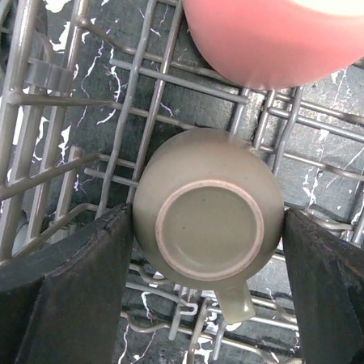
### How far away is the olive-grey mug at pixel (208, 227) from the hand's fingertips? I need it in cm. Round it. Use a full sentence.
Measured at the fingertips, my distance to the olive-grey mug at pixel (208, 227) is 2 centimeters.

